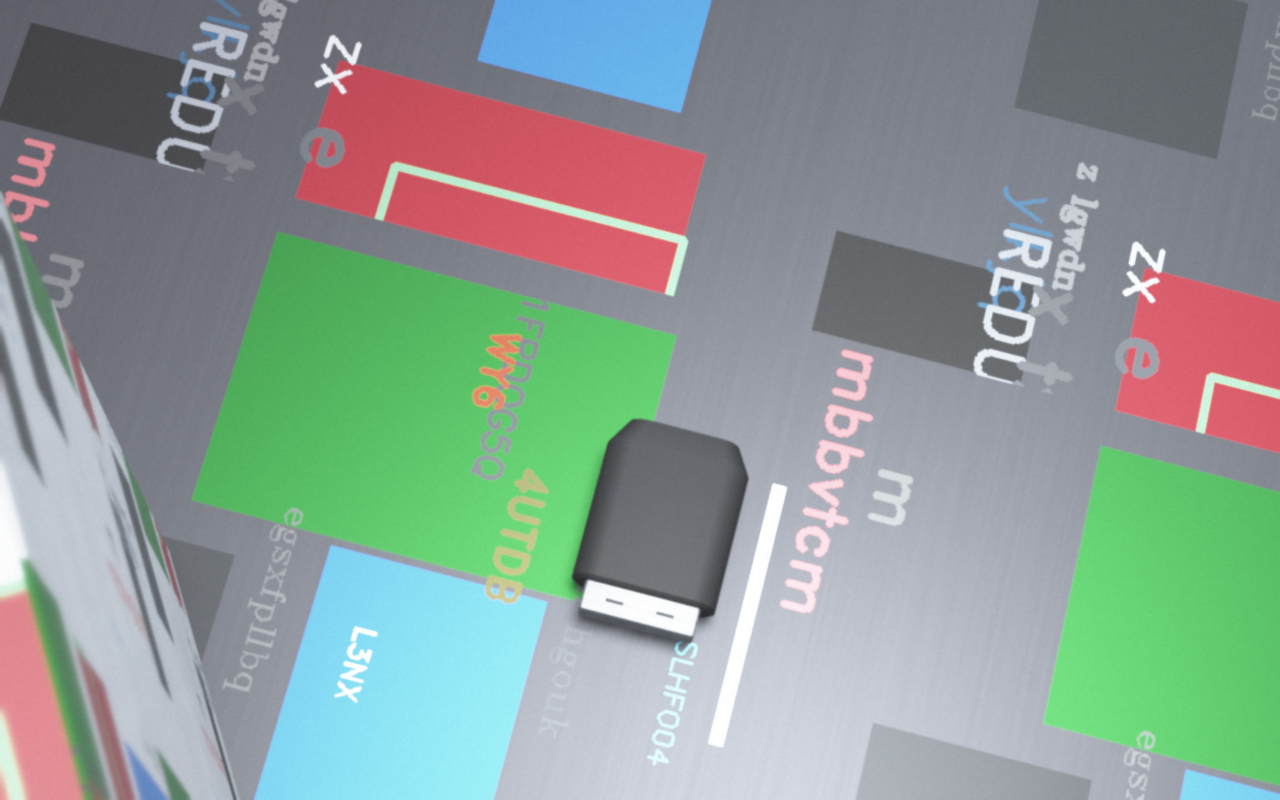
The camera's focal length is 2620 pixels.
depth to the plug at pixel <660, 529>	554 millimeters
sensor-to-spot at pixel <104, 693> distance	290 millimeters
distance camera to the spot at pixel <1137, 46>	609 millimeters
camera range to the spot at pixel <633, 690>	557 millimeters
3D dist the plug at pixel <660, 529> to the spot at pixel <595, 596>	20 millimeters
